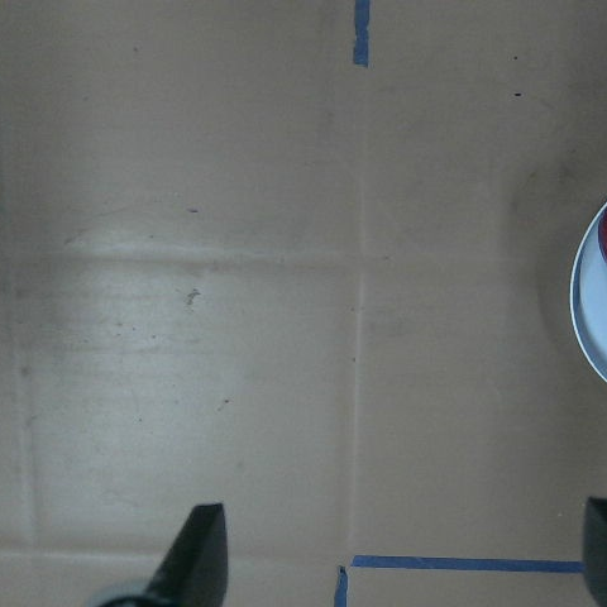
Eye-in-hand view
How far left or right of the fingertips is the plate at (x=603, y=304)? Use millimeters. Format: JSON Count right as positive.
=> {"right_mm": 158}
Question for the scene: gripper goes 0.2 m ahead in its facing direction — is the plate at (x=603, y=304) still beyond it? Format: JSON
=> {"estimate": true}
